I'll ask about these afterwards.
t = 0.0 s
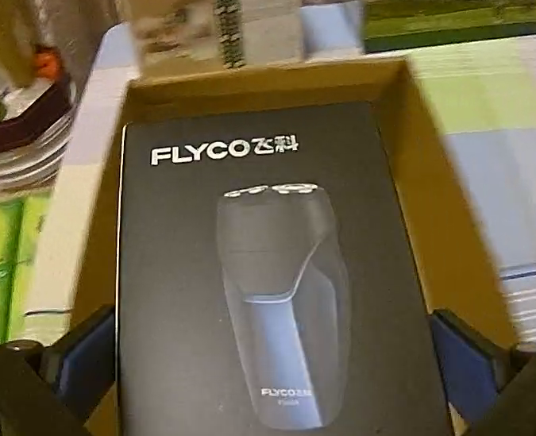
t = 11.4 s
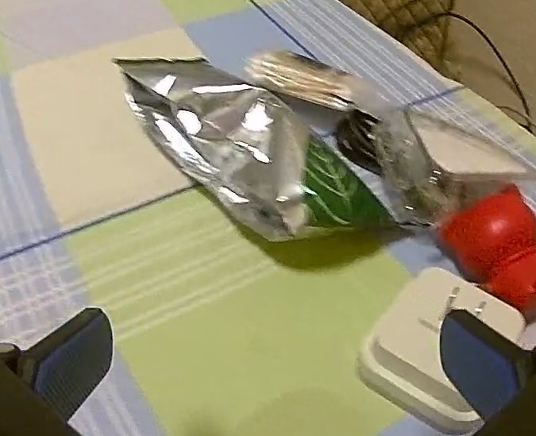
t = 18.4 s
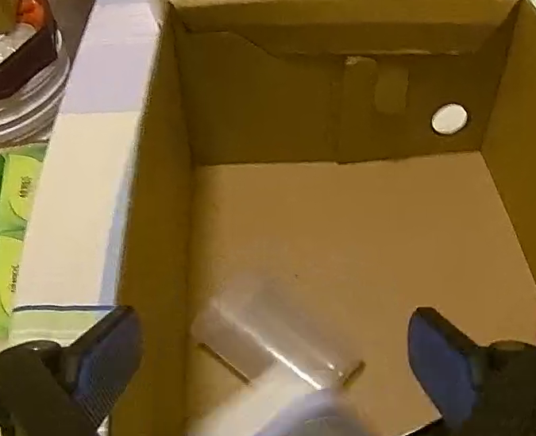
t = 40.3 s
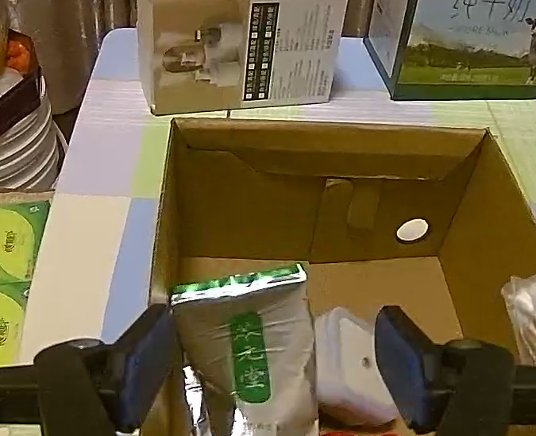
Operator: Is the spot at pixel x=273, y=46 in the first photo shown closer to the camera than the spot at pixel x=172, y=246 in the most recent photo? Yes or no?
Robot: no
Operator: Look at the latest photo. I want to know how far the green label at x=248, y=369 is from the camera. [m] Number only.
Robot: 0.307
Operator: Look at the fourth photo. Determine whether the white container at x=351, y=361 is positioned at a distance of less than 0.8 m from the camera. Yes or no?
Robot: yes
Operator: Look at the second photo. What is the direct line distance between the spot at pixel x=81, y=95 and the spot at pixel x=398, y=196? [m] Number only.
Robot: 0.227
